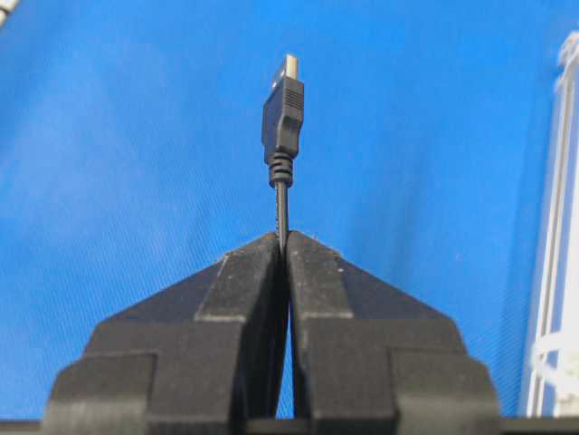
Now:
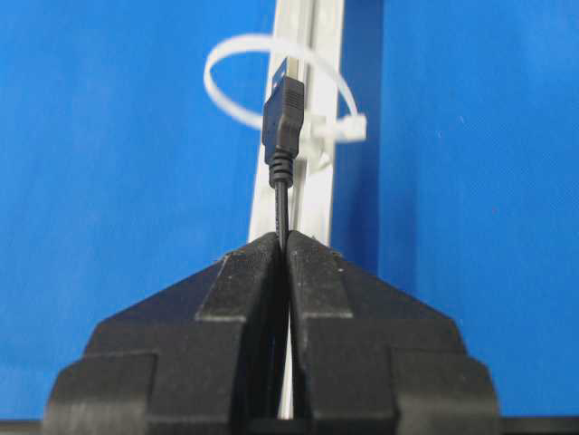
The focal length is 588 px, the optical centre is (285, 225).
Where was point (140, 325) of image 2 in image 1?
on the gripper
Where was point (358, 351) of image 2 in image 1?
on the gripper
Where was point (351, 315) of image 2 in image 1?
on the gripper
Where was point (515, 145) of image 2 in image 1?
out of view
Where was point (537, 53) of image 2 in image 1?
out of view
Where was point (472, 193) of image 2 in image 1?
out of view
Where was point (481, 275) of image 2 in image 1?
out of view
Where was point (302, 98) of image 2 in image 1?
moved
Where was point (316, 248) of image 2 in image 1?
on the gripper
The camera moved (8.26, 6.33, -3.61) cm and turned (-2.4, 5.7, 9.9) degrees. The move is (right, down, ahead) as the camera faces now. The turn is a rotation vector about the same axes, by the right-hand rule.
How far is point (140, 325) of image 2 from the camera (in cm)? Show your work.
Same point in image 1: it moves with the camera, so can't triangulate
Depth by eye ≈ 9.1 cm
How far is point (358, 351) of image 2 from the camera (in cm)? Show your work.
Same point in image 1: it moves with the camera, so can't triangulate
Depth by eye ≈ 8.4 cm
